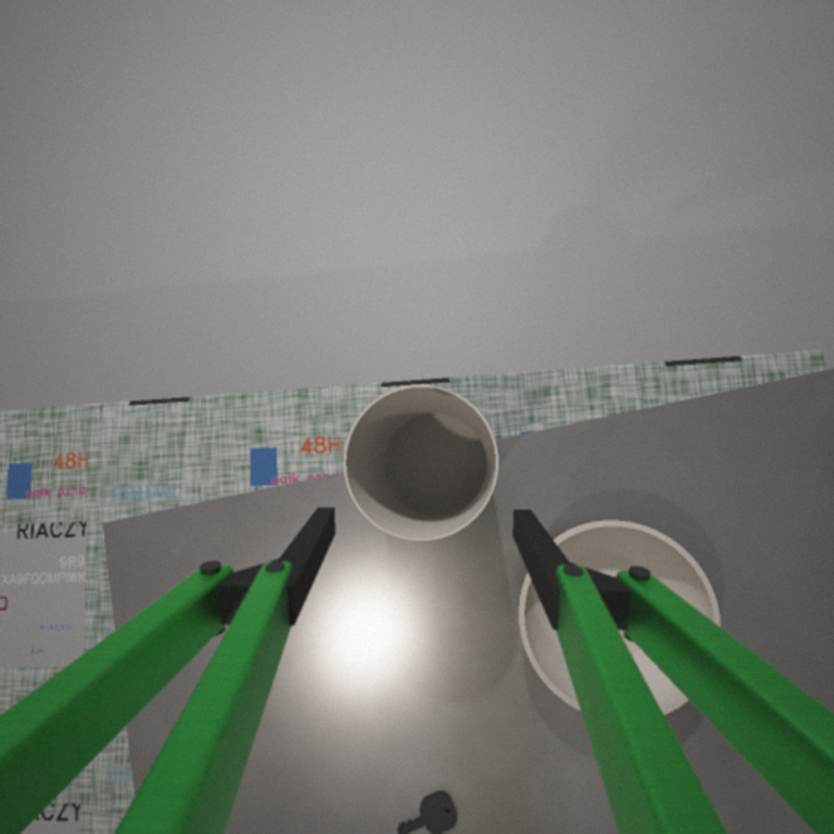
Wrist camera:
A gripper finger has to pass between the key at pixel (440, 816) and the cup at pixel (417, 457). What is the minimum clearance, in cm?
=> 18.2 cm
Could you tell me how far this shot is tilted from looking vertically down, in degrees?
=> 9°
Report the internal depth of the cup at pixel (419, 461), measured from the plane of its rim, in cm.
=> 10.5 cm
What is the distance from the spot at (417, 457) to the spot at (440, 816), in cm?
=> 23.9 cm
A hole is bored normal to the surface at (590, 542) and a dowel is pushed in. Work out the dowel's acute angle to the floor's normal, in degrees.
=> 45°
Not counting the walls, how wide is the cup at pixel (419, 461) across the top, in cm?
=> 7.6 cm
